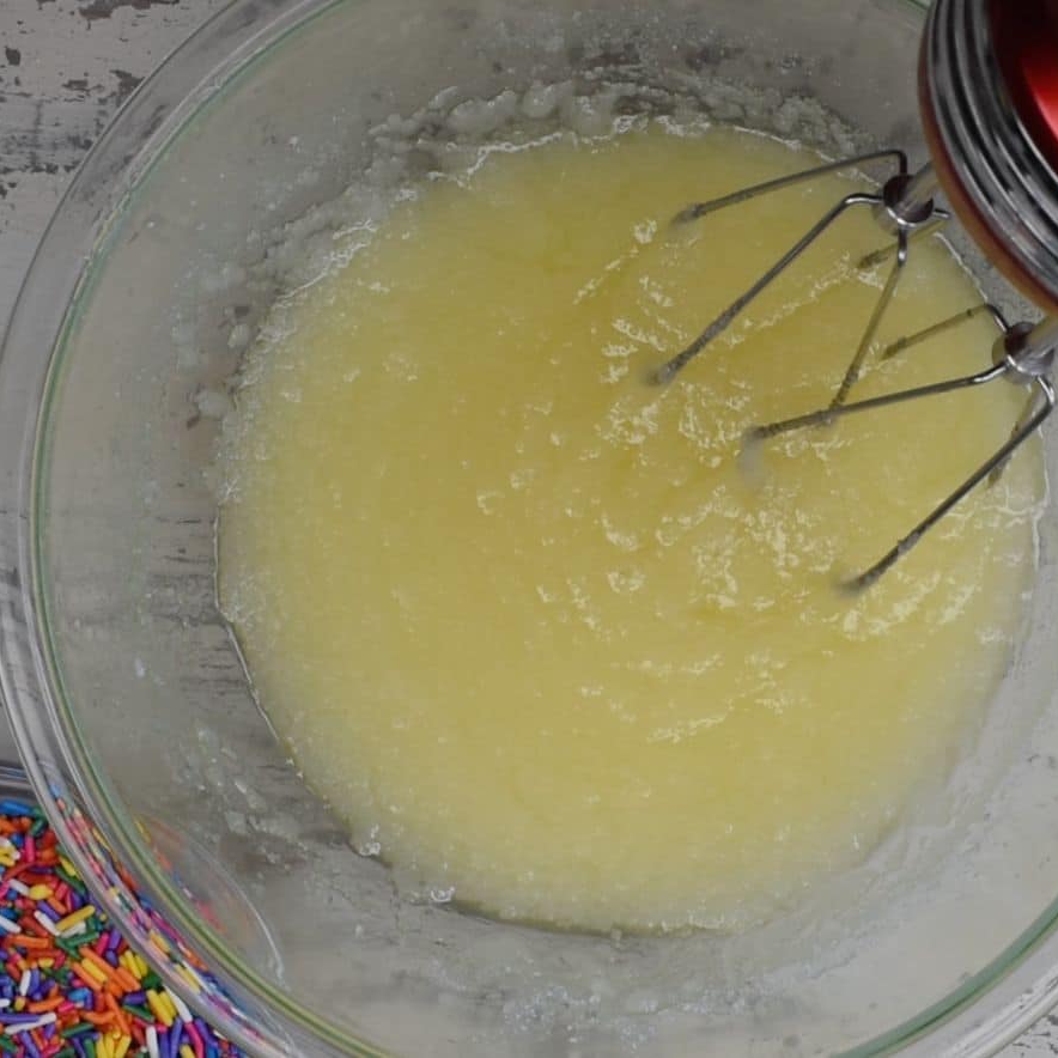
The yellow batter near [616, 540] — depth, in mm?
It's 453 millimetres away.
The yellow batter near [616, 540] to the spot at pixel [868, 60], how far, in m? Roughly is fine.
That's roughly 0.12 metres.
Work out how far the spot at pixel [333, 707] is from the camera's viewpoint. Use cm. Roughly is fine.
Close to 46 centimetres.
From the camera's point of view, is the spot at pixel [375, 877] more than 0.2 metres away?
Yes
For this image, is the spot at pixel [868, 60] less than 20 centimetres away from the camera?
No
